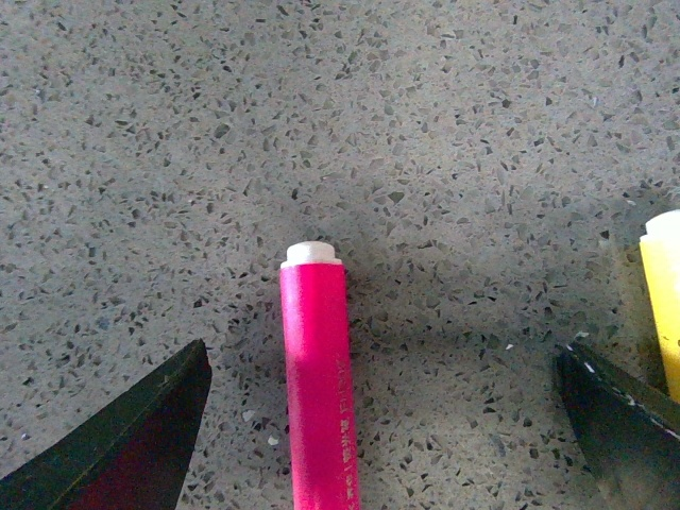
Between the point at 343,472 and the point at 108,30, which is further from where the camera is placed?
the point at 108,30

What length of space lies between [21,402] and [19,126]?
0.081m

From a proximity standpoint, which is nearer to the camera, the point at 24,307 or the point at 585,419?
the point at 585,419

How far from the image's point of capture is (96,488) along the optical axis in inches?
2.43

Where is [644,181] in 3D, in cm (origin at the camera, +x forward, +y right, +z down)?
(10.4, 7.5, -2.0)

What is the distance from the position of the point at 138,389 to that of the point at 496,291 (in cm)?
8.2

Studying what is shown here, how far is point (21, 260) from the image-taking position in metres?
0.121

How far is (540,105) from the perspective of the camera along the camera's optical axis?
11.0cm

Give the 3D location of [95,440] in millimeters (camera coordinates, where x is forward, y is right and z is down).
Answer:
(66, -39, 28)

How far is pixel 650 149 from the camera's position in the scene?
4.12 inches

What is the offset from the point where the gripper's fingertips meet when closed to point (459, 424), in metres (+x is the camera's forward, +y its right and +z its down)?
(0.001, 0.021, 0.017)

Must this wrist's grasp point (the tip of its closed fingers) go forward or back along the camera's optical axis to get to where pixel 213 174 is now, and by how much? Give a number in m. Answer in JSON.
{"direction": "forward", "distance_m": 0.017}

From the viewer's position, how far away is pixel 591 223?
104mm

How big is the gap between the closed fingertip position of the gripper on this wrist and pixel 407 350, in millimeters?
10

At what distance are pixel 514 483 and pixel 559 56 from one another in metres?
0.108

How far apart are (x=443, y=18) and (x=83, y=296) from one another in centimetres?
12.6

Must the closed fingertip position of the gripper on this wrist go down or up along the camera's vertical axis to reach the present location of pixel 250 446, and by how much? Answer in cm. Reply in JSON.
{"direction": "down", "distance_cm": 2.5}

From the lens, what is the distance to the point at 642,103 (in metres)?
0.107

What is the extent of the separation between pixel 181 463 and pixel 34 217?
0.282 feet

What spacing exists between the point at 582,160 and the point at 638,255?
0.027m

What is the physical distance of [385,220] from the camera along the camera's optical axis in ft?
0.362

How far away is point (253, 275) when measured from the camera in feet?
0.368

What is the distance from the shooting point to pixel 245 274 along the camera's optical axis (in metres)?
0.113

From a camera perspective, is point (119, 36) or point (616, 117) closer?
point (616, 117)

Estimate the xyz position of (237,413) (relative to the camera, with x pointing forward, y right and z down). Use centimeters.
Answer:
(10.7, -2.6, 3.9)
